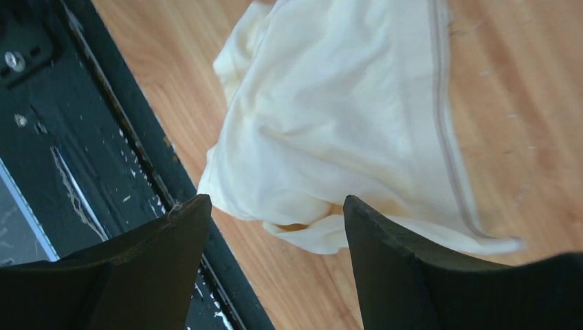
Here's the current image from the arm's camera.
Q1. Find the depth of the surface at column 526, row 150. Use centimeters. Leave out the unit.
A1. 22.7

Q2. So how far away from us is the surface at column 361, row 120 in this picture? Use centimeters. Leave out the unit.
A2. 22.1

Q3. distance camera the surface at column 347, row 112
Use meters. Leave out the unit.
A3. 0.219

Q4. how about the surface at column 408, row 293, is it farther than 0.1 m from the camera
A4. No.

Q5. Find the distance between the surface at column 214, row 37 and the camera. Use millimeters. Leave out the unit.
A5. 245

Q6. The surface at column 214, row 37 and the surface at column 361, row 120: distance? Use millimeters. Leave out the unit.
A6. 139

